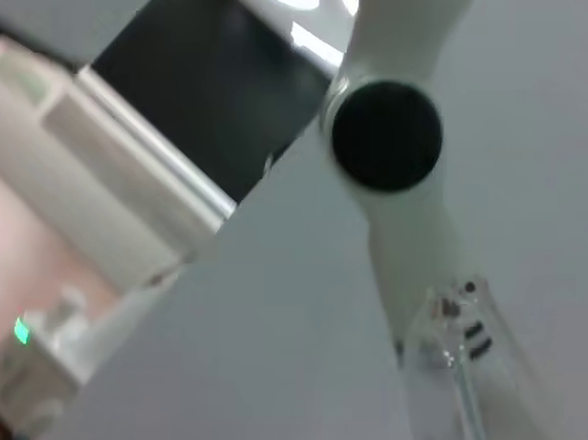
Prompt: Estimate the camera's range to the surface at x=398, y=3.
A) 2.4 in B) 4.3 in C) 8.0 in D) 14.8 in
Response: D

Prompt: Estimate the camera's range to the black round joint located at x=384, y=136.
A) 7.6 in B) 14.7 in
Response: B

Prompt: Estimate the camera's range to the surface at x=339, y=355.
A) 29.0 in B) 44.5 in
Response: A

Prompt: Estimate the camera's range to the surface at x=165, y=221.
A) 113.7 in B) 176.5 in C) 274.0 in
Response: B

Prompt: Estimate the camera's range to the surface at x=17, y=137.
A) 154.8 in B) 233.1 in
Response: A

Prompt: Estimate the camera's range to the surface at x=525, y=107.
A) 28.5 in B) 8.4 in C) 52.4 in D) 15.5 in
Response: A

